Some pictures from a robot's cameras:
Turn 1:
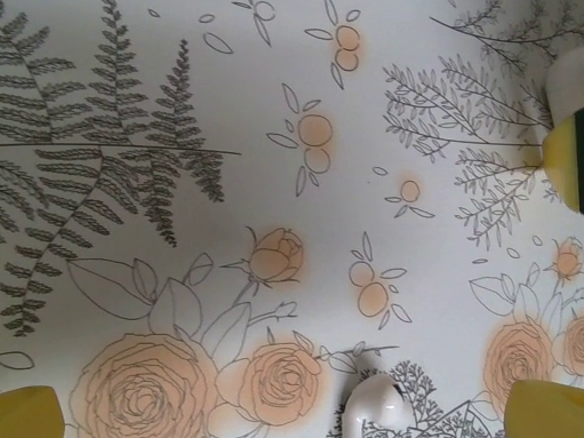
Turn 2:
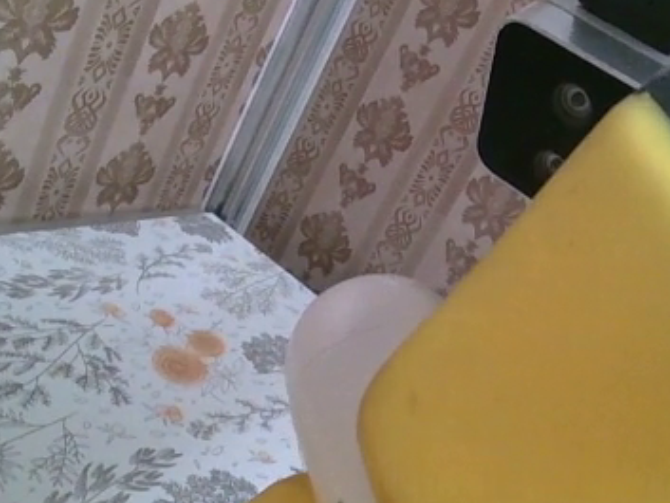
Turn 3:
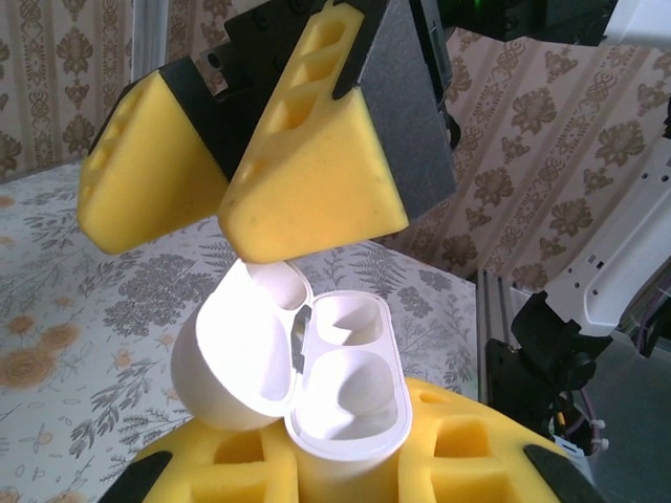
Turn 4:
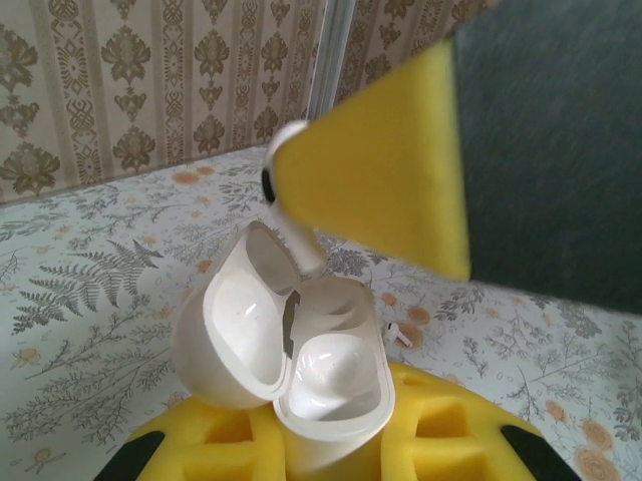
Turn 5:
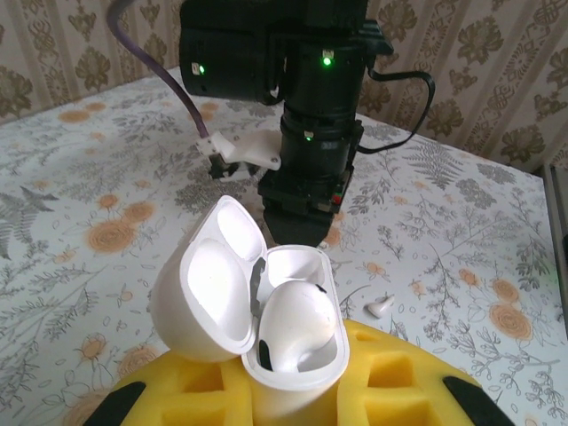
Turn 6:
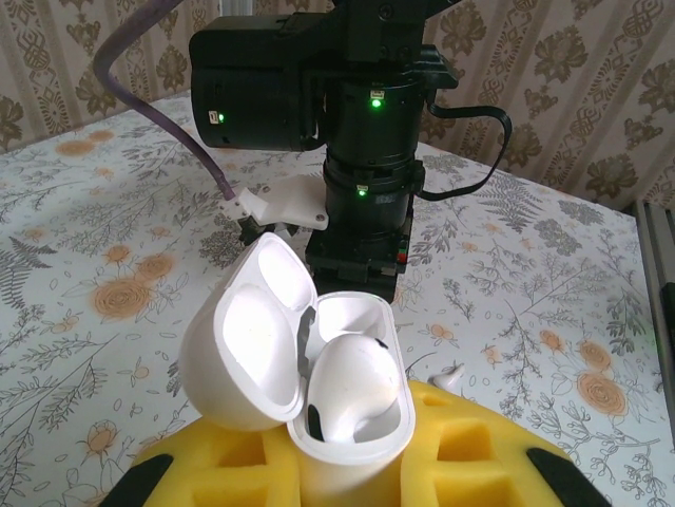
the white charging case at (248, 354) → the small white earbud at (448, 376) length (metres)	0.285
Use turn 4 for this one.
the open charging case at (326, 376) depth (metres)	0.071
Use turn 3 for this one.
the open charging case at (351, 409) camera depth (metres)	0.070
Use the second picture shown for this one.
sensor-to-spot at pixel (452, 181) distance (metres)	0.714
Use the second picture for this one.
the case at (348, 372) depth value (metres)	0.078
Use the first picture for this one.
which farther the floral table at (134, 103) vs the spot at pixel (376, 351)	spot at pixel (376, 351)
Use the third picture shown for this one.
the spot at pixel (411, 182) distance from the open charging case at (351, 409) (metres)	0.052
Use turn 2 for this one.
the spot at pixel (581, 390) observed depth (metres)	0.053
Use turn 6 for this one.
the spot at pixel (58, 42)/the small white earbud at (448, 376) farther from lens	spot at pixel (58, 42)
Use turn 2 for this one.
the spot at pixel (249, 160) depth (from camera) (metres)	0.813
